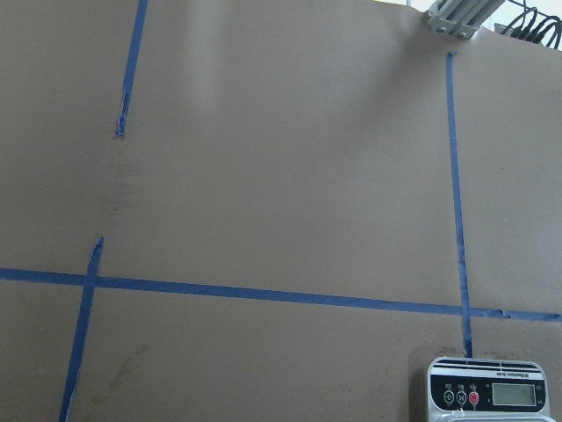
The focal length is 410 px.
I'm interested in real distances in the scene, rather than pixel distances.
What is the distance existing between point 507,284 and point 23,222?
0.528m

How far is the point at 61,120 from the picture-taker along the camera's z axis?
1.341 ft

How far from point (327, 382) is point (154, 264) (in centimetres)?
20.7

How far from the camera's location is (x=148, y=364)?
37.3cm

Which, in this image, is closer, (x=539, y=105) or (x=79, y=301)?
(x=79, y=301)

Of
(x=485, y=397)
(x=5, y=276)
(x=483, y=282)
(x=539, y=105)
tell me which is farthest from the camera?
(x=539, y=105)

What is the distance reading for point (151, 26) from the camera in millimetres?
460

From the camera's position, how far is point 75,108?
416mm

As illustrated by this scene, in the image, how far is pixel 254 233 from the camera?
0.428m

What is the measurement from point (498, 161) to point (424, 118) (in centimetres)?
11.4

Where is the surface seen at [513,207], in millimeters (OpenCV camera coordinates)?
(295, -8, 520)

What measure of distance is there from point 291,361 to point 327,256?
0.115 meters

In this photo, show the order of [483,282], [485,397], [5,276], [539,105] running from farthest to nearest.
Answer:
[539,105] > [483,282] > [485,397] > [5,276]

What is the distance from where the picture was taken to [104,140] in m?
0.414

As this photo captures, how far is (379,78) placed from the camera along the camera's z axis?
519 mm

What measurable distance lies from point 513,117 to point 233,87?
38.4 cm

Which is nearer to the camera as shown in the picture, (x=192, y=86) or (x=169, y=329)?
(x=169, y=329)

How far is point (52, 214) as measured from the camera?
385mm

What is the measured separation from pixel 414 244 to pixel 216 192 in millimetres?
233

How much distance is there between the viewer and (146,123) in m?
0.430

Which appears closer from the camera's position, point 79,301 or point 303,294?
point 79,301

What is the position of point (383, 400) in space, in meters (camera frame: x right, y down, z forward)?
(0.104, 0.191, 0.416)

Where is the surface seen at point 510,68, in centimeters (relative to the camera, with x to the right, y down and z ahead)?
(32.7, -20.7, 58.1)
